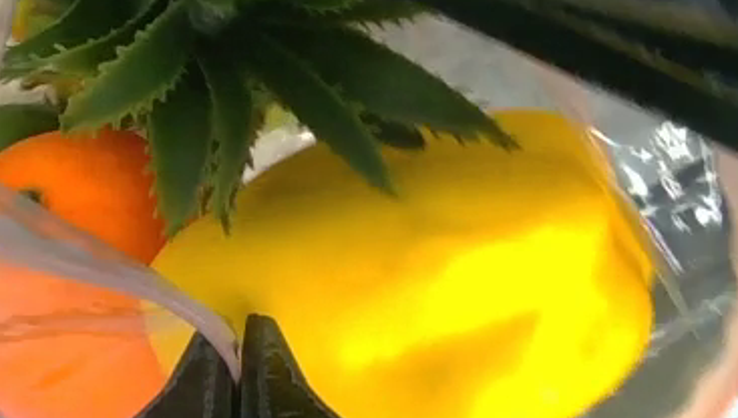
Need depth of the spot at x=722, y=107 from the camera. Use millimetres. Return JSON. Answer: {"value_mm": 110}
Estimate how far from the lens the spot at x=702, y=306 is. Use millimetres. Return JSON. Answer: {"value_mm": 453}
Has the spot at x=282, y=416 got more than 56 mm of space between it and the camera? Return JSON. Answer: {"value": true}
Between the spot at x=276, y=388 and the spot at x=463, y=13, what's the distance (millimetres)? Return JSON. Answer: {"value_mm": 52}
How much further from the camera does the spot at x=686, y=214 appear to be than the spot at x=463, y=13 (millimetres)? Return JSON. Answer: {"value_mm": 329}
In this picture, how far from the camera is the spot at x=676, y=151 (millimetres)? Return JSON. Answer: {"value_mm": 435}
